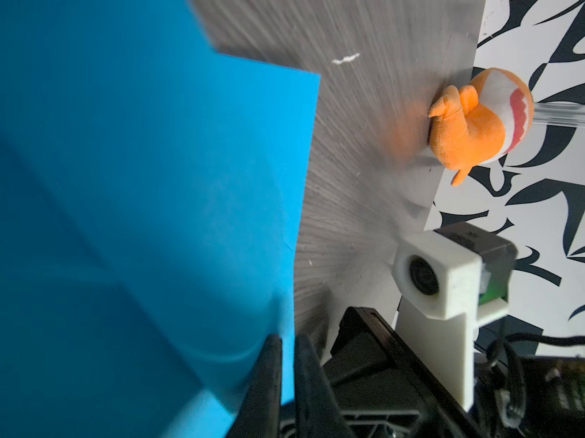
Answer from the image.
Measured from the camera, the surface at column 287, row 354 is 112mm away.
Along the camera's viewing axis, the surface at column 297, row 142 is 77mm out.
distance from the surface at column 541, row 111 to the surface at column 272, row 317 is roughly 873mm
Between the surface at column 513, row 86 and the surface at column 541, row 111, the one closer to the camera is the surface at column 513, row 86.
